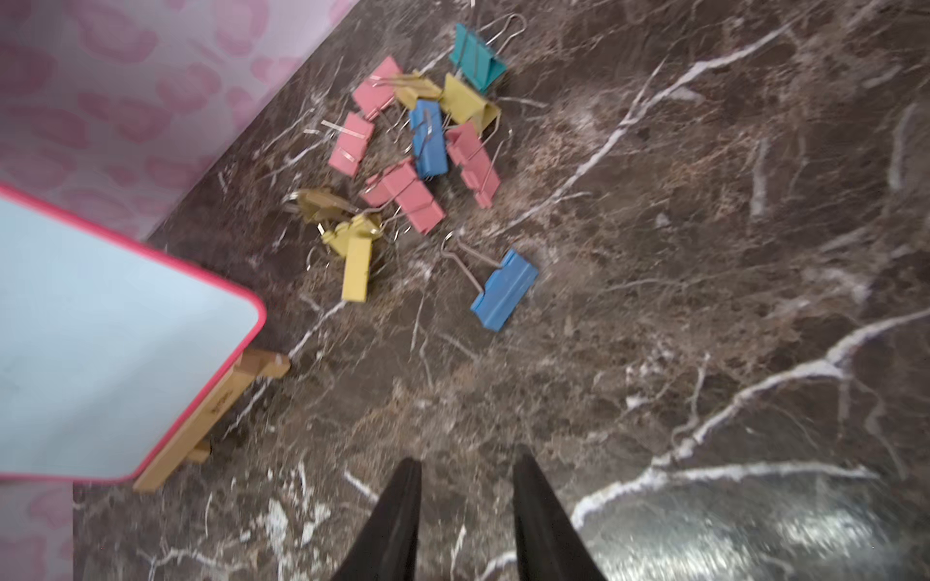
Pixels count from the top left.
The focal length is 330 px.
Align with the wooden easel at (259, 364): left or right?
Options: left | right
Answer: left
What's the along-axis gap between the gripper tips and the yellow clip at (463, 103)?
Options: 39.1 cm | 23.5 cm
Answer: 23.5 cm
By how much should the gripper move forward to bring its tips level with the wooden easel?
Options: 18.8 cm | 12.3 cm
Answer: 18.8 cm
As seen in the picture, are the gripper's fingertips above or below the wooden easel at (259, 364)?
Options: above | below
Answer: below
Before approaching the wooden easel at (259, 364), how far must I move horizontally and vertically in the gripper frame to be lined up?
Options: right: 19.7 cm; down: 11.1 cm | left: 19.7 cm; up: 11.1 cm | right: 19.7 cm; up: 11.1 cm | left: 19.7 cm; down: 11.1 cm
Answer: left: 19.7 cm; down: 11.1 cm
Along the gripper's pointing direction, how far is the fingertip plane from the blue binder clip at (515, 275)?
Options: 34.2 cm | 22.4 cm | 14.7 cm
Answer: 14.7 cm
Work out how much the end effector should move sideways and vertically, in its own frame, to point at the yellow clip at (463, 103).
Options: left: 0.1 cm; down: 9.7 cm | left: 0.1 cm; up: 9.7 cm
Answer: left: 0.1 cm; up: 9.7 cm
